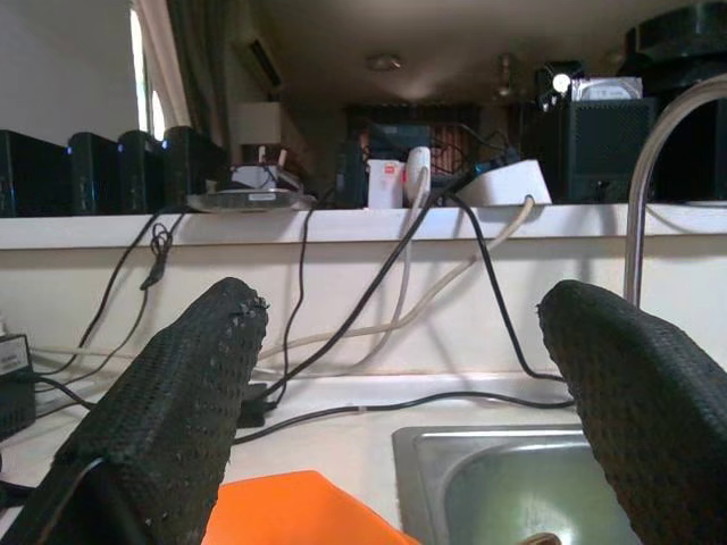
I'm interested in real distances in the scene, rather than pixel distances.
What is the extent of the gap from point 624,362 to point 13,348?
0.61m

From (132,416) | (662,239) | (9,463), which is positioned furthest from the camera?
(662,239)

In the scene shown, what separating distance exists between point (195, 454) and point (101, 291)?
0.58 metres

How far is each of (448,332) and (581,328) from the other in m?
0.48

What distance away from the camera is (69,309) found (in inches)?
22.16

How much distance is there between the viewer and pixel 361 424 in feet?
1.67

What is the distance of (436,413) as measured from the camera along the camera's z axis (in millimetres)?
527

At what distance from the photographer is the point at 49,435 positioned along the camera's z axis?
494 mm

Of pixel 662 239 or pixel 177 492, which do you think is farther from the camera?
pixel 662 239

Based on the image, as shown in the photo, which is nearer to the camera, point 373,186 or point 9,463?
point 9,463

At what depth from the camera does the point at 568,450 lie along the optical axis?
17.93 inches

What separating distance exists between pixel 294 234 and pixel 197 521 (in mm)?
466

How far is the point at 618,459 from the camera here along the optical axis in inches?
2.98

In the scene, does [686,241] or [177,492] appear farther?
[686,241]

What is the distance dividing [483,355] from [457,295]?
82 mm

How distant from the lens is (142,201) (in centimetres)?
57.8

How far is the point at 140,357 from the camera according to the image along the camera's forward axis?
0.07 meters

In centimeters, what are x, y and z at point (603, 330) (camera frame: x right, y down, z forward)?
(4.2, 1.1, 8.1)

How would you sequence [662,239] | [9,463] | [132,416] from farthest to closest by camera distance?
[662,239] → [9,463] → [132,416]

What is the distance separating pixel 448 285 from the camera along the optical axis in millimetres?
555

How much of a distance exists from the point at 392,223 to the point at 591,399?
0.44 metres

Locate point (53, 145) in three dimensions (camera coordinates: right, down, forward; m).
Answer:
(-0.419, -0.169, 0.608)

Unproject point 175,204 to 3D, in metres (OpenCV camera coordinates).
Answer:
(-0.223, -0.078, 0.532)
